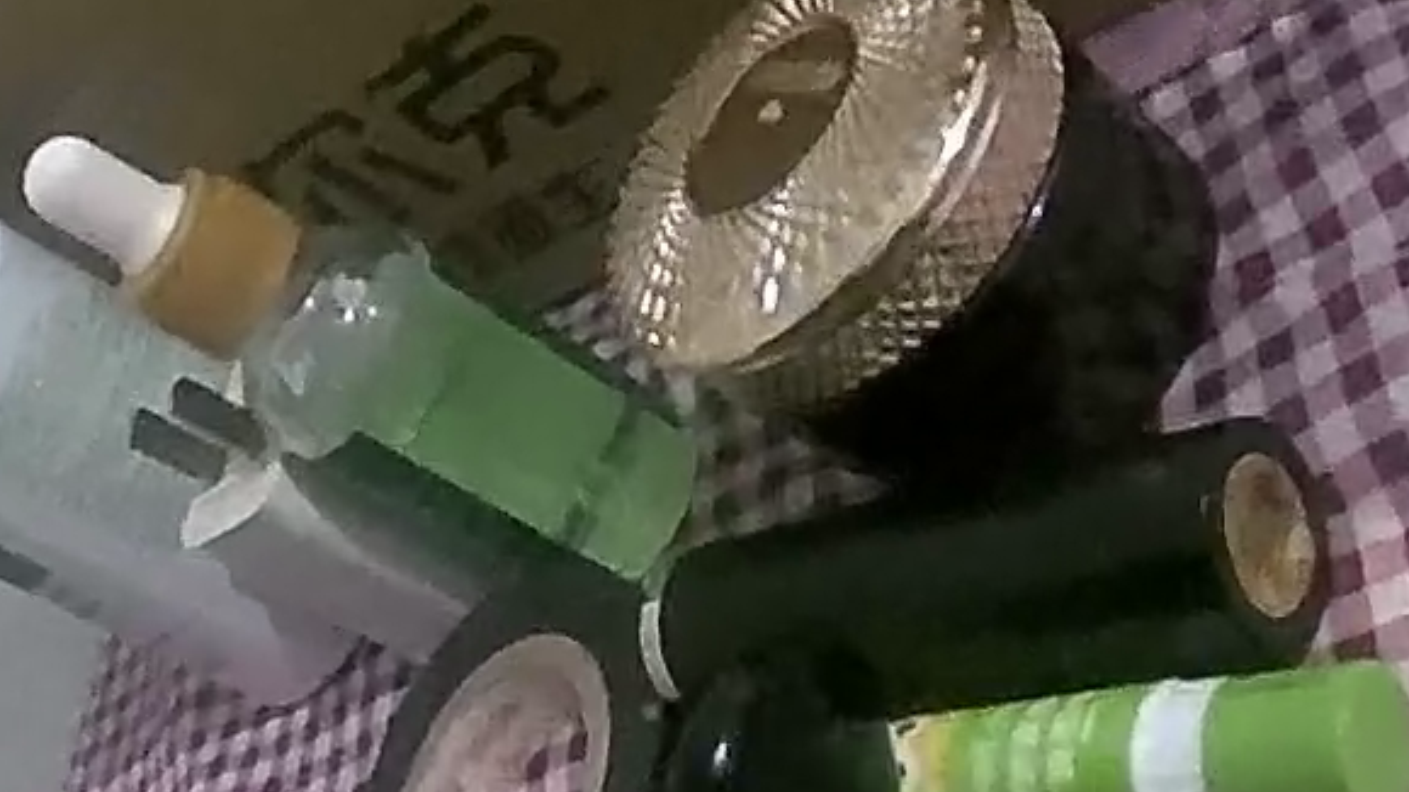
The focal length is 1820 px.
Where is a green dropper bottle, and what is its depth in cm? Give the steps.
Pixel: (358, 338)
Edge pixels: (314, 455), (394, 239)
Apparent size = sqrt((394 - 314)**2 + (455 - 239)**2) = 230 px
Actual size ~ 3.0 cm
Distance = focal length * actual size / apparent size = 1820 * 3.0 / 230 = 23.7 cm
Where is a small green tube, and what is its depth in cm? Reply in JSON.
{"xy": [1181, 766], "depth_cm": 15.6}
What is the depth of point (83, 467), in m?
0.27
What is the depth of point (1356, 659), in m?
0.16
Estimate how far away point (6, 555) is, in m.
0.27
